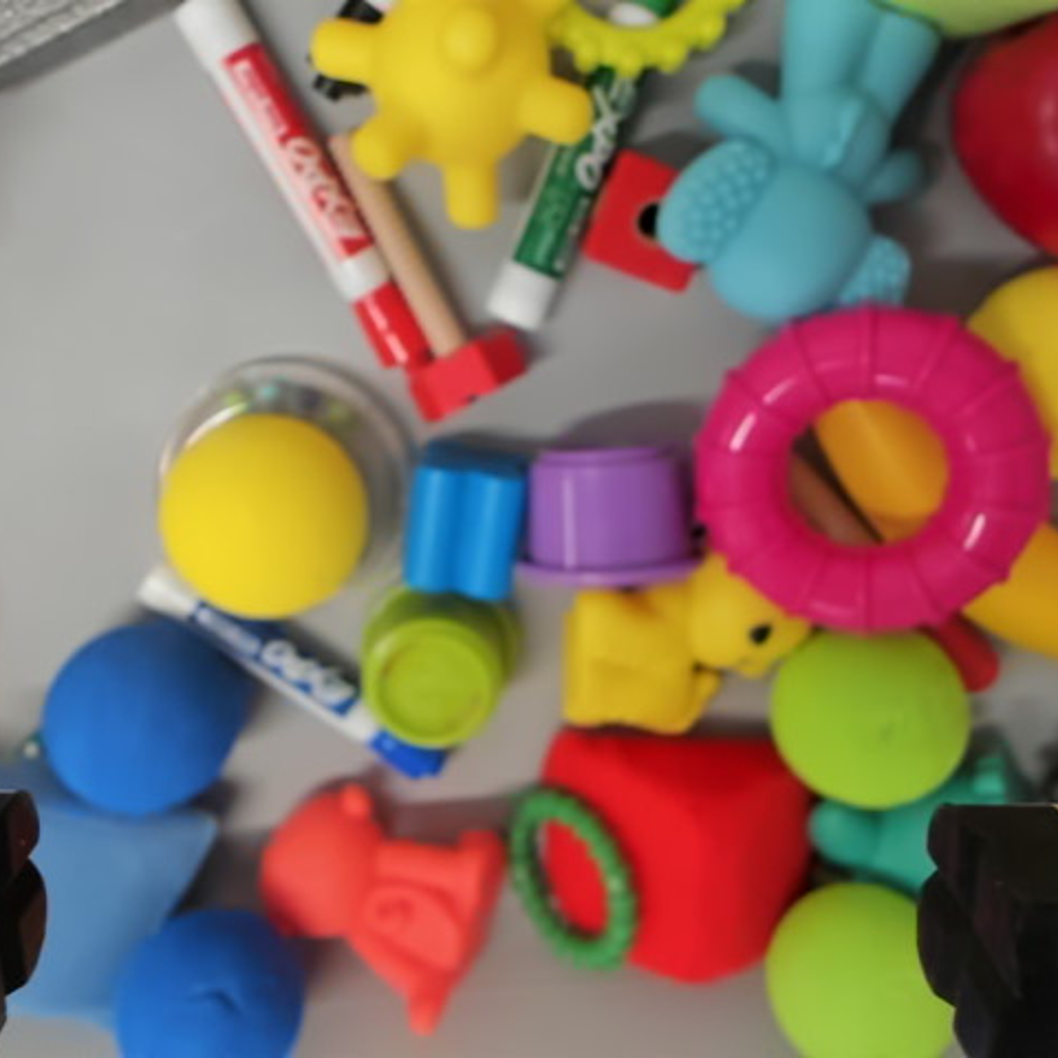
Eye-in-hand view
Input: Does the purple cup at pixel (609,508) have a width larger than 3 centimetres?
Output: Yep.
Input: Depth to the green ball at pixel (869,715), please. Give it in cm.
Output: About 33.9 centimetres from the camera.
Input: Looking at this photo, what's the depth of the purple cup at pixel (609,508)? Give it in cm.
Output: Depth: 32.9 centimetres.
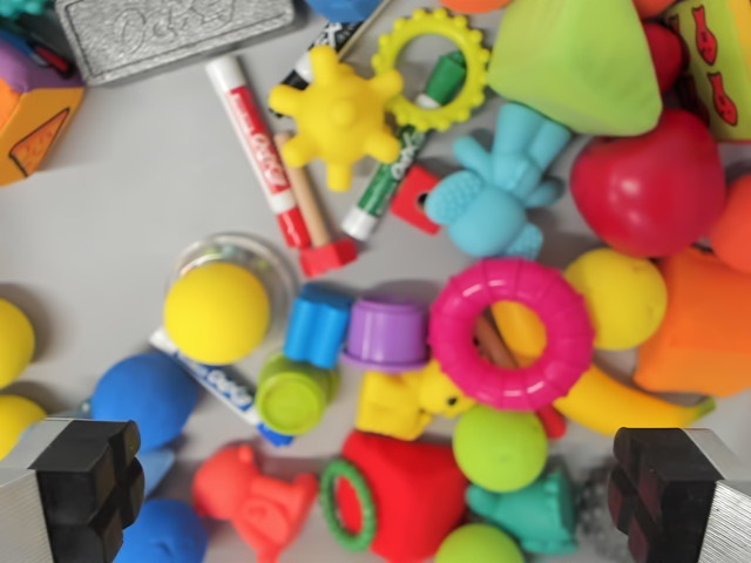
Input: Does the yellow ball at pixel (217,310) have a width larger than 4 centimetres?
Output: Yep.
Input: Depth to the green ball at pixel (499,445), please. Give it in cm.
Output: About 37.3 centimetres from the camera.
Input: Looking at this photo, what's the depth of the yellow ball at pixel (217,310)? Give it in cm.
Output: Depth: 34.8 centimetres.
